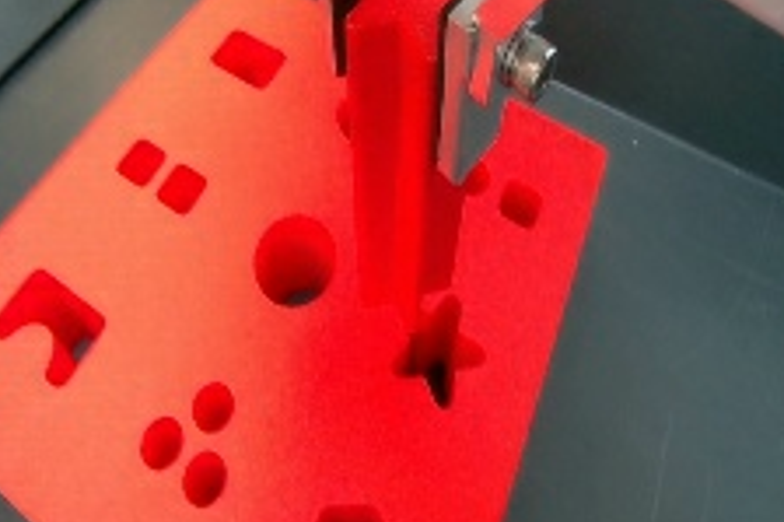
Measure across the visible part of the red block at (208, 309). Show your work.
Physical size ≈ 22.9 cm
Edge pixels: (14, 211), (516, 466)
Size in pixels = √((516 - 14)² + (466 - 211)²) = 563 px
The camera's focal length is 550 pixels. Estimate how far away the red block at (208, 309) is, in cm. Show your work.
Distance from the camera = focal length × physical size / size in pixels = 550 × 22.9 / 563 = 22.4 cm
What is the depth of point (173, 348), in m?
0.216
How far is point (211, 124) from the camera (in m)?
0.270
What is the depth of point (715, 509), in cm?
24.1
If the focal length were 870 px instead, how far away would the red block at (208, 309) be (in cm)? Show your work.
Distance from the camera = focal length × physical size / size in pixels = 870 × 22.9 / 563 = 35.4 cm
